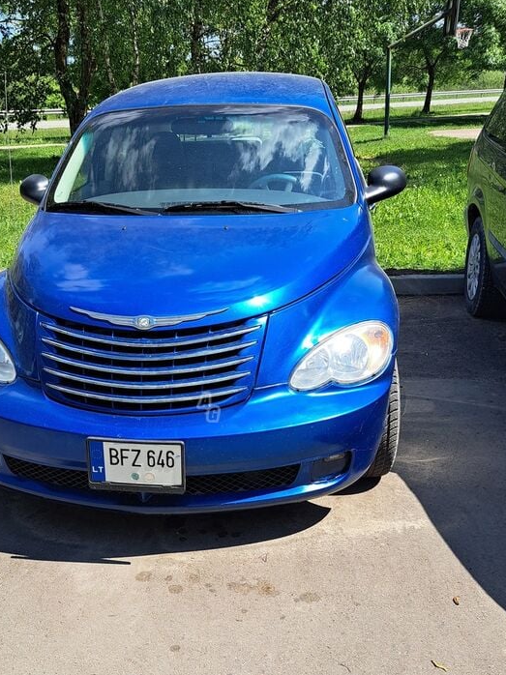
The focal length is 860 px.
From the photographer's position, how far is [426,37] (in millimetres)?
38586

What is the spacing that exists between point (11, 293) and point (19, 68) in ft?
59.9

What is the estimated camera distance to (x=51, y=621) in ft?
9.87

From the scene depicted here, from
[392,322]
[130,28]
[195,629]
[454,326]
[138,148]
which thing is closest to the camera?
[195,629]

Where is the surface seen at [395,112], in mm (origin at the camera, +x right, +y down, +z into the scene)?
(7358, -11633, 46464)

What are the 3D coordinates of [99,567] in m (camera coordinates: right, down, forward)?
(-0.61, 0.92, 3.36)

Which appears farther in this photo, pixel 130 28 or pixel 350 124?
pixel 350 124

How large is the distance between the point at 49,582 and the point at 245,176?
224cm

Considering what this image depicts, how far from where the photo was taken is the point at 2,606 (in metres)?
3.09

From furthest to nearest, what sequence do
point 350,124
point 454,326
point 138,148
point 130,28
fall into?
point 350,124, point 130,28, point 454,326, point 138,148

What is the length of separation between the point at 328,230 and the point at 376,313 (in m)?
0.53

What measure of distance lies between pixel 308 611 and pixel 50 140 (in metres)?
32.5

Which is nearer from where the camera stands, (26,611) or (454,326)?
(26,611)

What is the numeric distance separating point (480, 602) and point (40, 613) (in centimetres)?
162

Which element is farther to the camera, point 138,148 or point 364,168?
point 364,168

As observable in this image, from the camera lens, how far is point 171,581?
10.7 feet

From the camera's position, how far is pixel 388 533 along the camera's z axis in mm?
3645

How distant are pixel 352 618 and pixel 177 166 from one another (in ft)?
8.22

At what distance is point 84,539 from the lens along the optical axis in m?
3.57

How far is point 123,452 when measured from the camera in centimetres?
319

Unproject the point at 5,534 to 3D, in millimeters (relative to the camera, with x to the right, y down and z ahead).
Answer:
(-1061, 842, 3601)

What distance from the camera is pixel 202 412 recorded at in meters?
3.25

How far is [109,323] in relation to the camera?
131 inches
